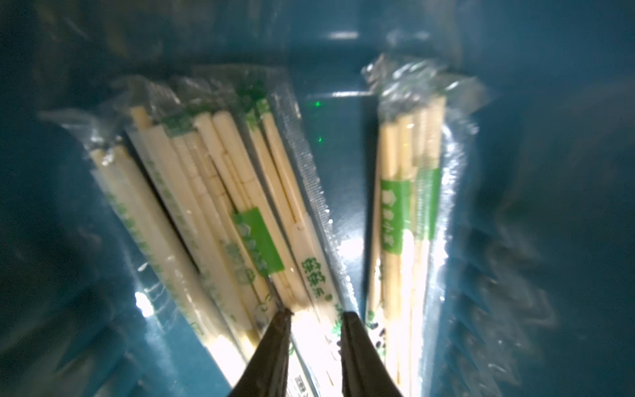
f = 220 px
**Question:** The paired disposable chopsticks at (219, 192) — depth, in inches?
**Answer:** That's 2.8in.

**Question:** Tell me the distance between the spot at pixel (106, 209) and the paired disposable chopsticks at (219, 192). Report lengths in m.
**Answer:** Looks like 0.038m.

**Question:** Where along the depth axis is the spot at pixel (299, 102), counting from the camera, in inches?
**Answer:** Estimated at 2.7in.

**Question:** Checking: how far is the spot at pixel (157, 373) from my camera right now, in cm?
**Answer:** Maybe 9.5cm.

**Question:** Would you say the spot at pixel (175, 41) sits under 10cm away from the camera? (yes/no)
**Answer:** yes

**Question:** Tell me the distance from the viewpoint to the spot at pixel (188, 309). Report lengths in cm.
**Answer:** 8.3cm from the camera.

